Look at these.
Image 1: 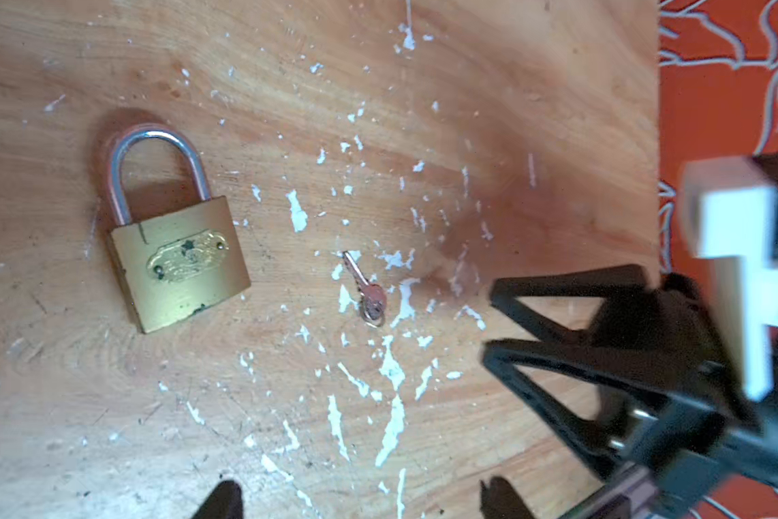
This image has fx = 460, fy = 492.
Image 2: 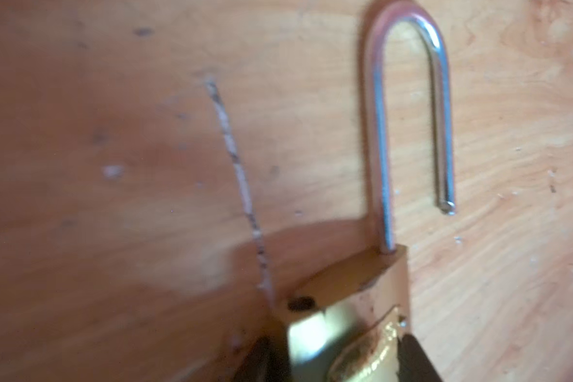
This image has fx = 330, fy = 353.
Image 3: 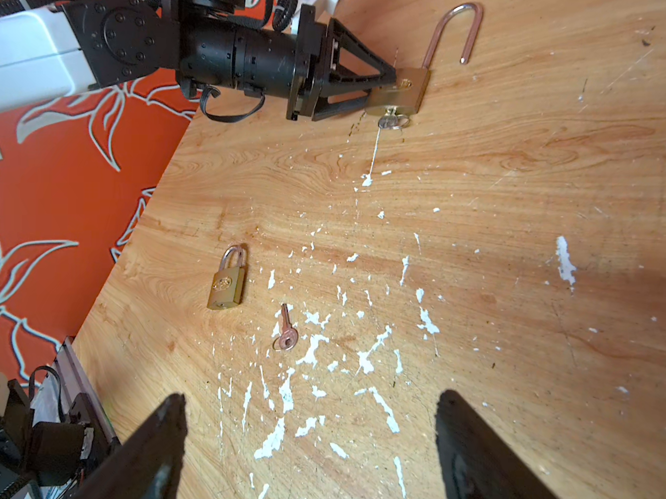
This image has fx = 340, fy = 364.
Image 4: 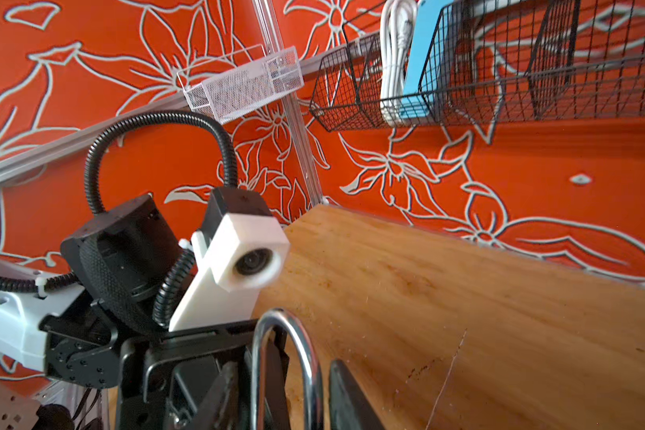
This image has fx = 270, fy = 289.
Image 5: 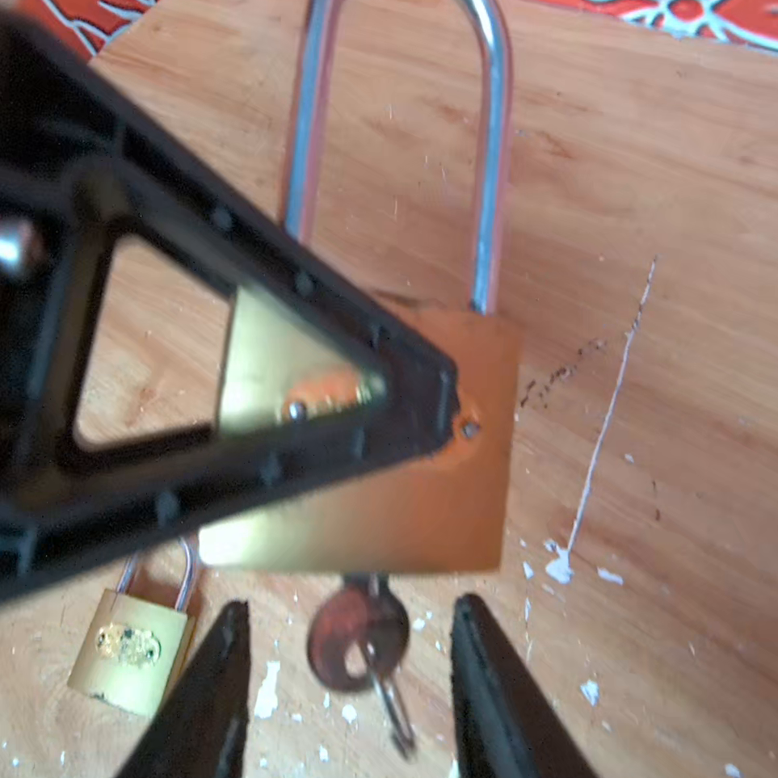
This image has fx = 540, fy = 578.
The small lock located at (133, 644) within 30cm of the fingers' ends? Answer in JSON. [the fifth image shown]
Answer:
{"value": true}
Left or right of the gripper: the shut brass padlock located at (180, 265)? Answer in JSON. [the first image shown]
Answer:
{"value": "left"}
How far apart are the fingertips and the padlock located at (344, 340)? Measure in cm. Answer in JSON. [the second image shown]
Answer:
{"value_cm": 0.6}
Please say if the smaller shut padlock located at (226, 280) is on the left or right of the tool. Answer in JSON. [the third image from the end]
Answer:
{"value": "left"}
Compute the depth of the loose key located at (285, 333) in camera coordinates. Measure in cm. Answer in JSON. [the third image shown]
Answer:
{"value_cm": 31.5}
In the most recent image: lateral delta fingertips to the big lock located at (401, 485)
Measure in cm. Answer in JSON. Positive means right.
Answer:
{"right_cm": 1.0}
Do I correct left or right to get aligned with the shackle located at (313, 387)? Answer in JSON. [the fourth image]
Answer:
{"value": "right"}
